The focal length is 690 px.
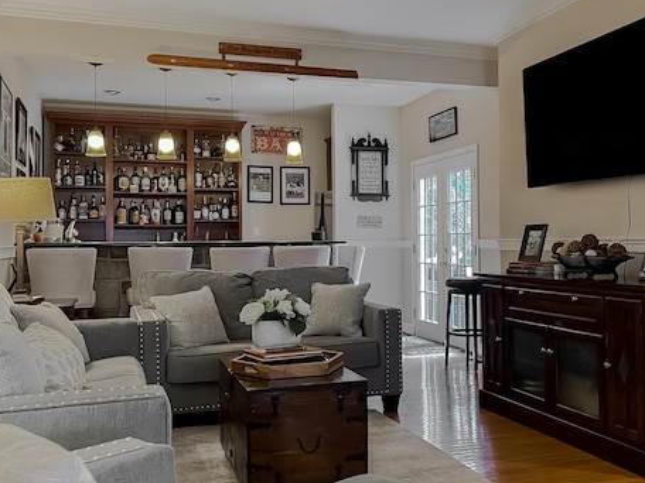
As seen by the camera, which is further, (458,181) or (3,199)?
(458,181)

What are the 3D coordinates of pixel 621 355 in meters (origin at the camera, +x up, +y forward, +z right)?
(-0.56, 3.31, 1.48)

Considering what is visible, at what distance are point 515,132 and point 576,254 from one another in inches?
63.8

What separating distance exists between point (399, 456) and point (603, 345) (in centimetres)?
120

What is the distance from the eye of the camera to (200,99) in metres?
8.09

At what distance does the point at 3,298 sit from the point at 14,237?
9.44 feet

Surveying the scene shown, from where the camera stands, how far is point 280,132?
29.7ft

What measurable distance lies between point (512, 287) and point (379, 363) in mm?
992

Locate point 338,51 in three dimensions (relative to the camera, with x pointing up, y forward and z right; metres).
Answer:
(1.52, 5.50, 0.13)

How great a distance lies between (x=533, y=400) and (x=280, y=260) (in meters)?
2.72

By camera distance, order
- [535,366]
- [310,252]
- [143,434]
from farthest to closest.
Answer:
[310,252]
[535,366]
[143,434]

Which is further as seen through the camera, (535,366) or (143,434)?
(535,366)

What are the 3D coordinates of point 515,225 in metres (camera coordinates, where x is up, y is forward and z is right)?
(0.13, 5.24, 1.50)

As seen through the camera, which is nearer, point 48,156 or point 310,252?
point 310,252

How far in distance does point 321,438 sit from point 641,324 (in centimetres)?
160

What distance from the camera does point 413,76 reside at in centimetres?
565

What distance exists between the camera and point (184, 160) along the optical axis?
880 centimetres

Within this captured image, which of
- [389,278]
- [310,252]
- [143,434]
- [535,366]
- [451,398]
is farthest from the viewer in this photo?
[389,278]

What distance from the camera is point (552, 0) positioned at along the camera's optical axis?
465cm

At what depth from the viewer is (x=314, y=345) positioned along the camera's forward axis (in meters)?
4.35

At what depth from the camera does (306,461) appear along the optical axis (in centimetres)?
295

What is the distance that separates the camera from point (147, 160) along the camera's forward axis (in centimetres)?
869

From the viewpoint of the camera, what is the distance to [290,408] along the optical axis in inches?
116
